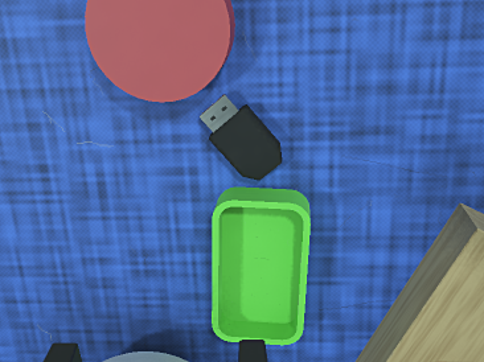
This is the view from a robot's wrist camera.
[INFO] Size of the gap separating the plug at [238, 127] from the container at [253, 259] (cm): 0.6
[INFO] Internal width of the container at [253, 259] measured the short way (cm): 3.5
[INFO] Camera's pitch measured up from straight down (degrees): 20
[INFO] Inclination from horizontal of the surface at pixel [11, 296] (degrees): 0
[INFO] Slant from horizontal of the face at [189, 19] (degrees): 0
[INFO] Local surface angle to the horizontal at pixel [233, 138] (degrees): 0
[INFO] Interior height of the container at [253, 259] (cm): 1.3
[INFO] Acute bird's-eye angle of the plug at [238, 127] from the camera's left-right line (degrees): 49
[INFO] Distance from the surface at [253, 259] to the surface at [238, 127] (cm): 6.3
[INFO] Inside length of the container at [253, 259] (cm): 6.3
